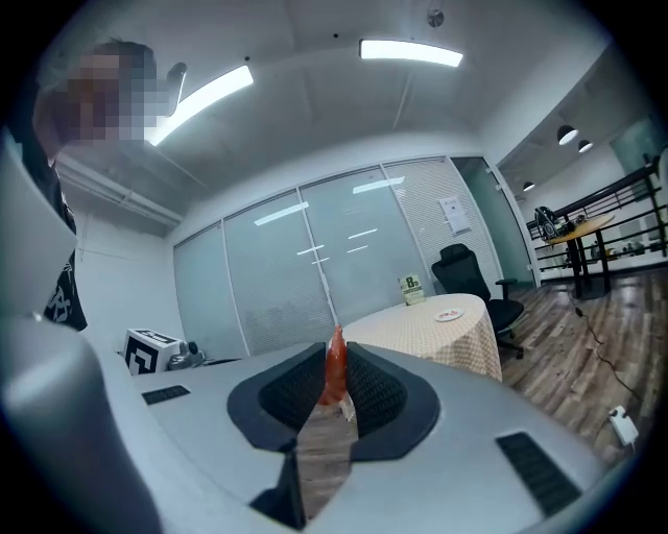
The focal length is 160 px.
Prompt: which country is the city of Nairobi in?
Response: Nairobi is in Kenya.

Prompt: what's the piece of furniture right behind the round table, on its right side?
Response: It's a black office chair.

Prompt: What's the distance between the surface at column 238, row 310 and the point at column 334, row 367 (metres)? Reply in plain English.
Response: The distance is about 1.9 m.

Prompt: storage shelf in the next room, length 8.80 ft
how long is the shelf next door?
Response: 8.80 ft

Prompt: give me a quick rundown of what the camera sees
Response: It's a fisheye view of an office-like room with frosted glass panels and a wood-look floor. A reddish-orange object is between the black gripper fingers, with a round cloth-covered table and a black office chair beyond. Someone with a blurred face is at the left.

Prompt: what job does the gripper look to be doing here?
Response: picking up or holding a reddish-orange object

